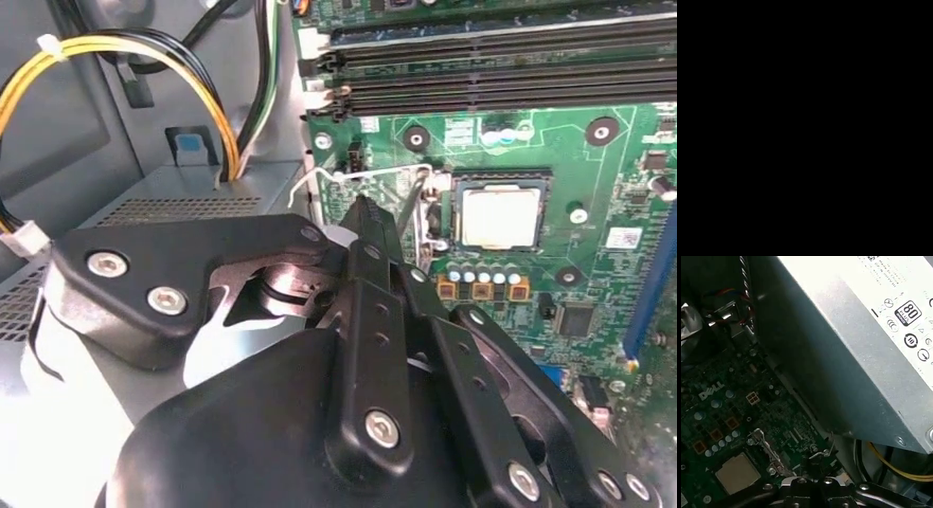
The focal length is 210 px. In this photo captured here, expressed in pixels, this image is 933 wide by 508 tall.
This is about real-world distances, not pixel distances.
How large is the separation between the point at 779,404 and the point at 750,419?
0.109 feet

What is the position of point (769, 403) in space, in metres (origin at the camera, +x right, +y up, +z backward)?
(-0.039, -0.022, -0.216)

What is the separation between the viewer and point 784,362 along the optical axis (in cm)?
20.5

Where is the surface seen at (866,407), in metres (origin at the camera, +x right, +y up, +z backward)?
(0.030, -0.013, -0.107)

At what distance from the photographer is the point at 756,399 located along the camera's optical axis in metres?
0.210

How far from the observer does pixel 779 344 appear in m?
0.175

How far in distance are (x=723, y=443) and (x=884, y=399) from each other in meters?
0.162

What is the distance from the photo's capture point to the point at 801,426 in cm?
21.8

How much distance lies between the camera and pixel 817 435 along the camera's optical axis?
22.0 centimetres

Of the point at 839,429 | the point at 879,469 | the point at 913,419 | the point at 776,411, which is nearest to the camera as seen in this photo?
the point at 913,419

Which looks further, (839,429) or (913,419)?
(839,429)

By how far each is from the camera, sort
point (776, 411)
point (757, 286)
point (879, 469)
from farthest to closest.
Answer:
point (879, 469), point (776, 411), point (757, 286)

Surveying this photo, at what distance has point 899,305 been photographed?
9.5cm

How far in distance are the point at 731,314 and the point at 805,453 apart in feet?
0.507

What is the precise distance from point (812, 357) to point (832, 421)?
0.252ft

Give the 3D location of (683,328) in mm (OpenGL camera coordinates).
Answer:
(-95, 42, -156)

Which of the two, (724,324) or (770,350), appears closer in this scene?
(724,324)

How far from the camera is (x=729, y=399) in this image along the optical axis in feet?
0.686

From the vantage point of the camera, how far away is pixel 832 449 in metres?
0.229

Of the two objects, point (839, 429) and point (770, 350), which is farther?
point (770, 350)

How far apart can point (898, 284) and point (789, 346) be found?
3.24 inches

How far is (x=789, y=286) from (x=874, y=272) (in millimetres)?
39

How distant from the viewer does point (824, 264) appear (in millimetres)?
92
